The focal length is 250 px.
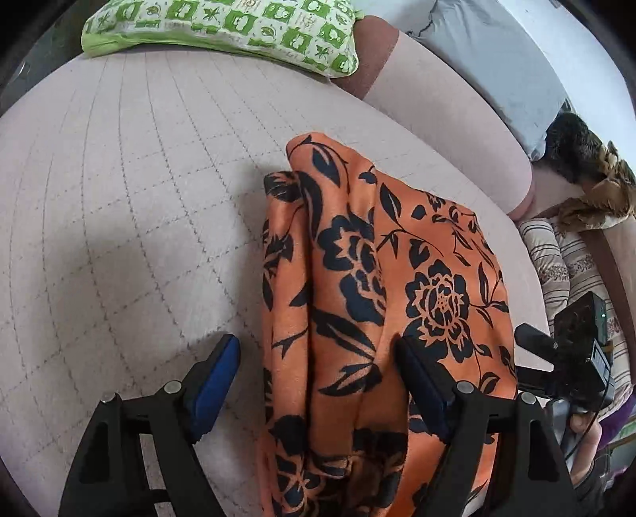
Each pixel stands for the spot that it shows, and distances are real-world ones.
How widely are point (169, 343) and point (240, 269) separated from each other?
0.218 ft

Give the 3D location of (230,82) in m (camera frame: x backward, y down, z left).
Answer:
(-0.245, -0.260, 0.120)

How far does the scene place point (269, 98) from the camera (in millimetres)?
266

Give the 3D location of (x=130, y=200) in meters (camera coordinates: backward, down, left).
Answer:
(-0.133, -0.052, 0.135)

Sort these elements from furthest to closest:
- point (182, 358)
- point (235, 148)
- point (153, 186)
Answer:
point (235, 148) > point (153, 186) > point (182, 358)

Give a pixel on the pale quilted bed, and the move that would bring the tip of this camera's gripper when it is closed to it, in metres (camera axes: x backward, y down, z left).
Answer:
(118, 223), offset (0.007, -0.068, 0.136)

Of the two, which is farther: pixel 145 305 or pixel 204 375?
pixel 145 305

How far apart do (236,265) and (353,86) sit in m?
0.45

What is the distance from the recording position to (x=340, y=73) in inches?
12.91

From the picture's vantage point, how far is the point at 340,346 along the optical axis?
0.09 metres

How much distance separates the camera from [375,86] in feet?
1.23

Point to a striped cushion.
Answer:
(556, 259)

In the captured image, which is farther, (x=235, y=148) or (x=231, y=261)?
(x=235, y=148)

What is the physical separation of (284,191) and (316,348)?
8.1 cm

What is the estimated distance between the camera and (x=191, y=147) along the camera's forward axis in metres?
0.18

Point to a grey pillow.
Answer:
(489, 64)

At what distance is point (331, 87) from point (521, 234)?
0.69 metres

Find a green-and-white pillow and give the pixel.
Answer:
(223, 28)

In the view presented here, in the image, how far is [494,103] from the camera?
41.5cm

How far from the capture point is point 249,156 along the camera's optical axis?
0.666ft

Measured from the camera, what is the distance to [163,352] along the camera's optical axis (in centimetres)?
11.0
